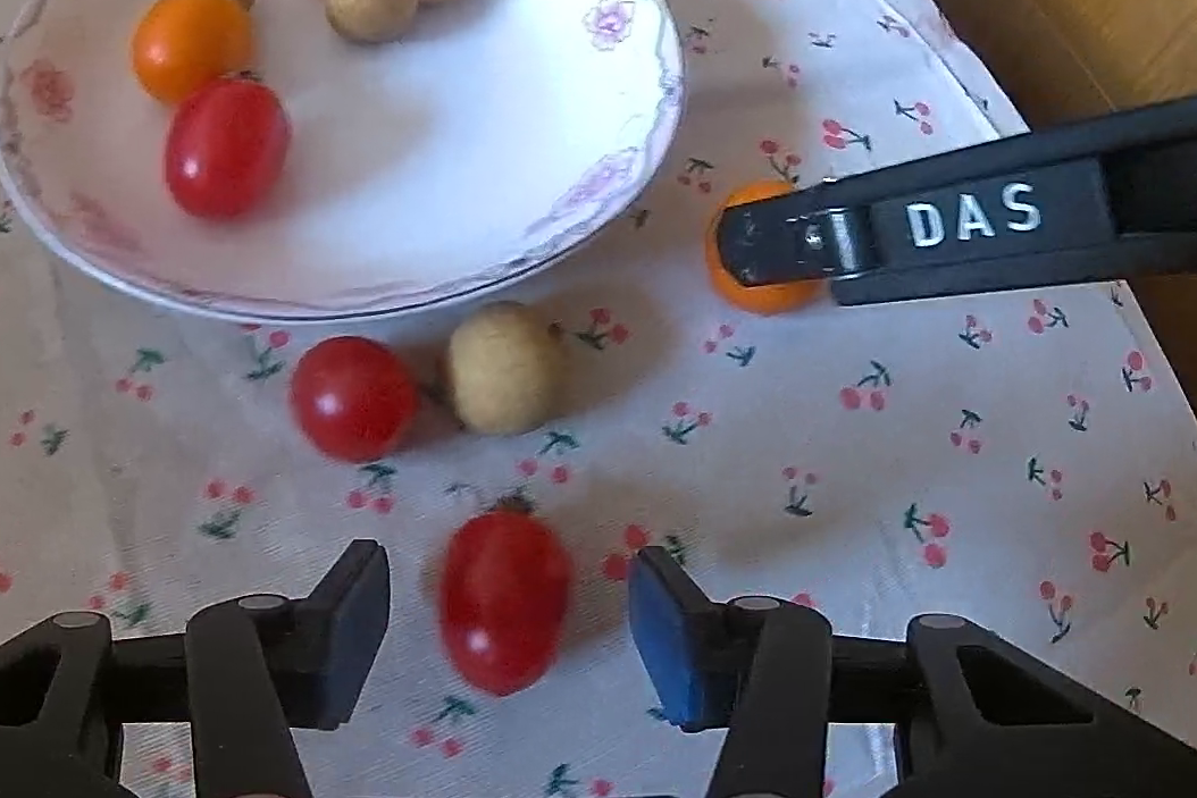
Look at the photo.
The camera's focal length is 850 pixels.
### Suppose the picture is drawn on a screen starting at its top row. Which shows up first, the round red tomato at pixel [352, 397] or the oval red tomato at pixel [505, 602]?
The round red tomato.

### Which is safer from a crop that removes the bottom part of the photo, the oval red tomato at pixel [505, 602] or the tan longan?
The tan longan.

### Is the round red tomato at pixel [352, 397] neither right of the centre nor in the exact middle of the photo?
Yes.

